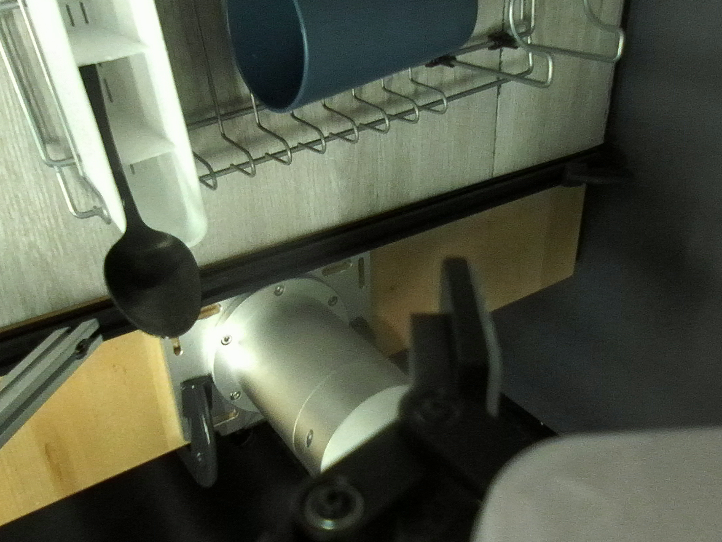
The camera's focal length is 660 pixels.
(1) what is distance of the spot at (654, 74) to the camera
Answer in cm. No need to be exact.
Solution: 66
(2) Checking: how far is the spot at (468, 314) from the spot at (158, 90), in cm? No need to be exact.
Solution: 26
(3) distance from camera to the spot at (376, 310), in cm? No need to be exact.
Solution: 62
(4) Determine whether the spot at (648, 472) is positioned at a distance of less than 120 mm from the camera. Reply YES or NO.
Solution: YES
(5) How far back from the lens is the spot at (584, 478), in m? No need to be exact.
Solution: 0.08
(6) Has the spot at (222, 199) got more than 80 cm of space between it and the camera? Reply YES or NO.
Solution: NO
